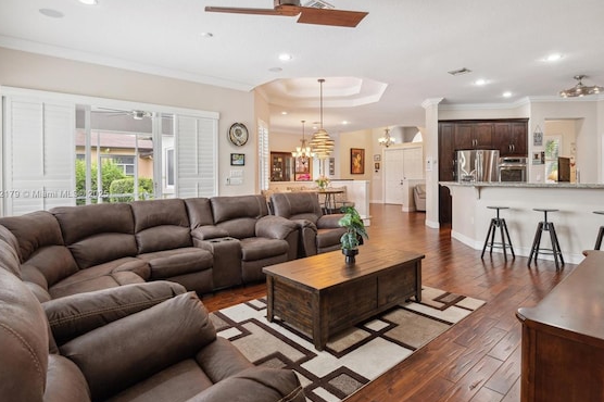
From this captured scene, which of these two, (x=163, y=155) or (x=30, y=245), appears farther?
(x=163, y=155)

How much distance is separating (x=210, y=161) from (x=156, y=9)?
8.39 feet

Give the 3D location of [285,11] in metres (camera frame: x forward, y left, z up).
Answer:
(2.56, 0.13, 1.46)

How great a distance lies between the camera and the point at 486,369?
79.8 inches

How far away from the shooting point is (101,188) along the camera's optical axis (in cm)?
463

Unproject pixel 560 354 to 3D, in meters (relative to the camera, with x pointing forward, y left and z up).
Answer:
(0.98, -0.78, -0.46)

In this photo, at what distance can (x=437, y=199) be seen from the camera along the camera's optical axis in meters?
7.36

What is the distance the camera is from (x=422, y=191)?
10567 millimetres

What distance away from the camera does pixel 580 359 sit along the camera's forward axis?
0.95m

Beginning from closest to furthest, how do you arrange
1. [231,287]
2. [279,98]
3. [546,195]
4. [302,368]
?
[302,368], [231,287], [546,195], [279,98]

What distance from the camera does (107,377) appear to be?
1.18m

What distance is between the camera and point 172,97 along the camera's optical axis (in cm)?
510

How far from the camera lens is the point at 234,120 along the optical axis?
18.8 feet

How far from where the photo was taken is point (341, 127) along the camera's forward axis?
1076 cm

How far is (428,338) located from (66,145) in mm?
4627

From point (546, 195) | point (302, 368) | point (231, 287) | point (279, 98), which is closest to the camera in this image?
point (302, 368)

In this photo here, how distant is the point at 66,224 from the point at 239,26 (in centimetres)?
255

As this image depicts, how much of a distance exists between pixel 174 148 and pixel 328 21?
3.30 m

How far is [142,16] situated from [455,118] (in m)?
6.67

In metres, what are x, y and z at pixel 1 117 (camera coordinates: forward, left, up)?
(3.91, 3.38, 0.94)

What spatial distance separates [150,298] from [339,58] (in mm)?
3955

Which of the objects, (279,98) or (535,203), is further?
(279,98)

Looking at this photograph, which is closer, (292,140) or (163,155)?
(163,155)
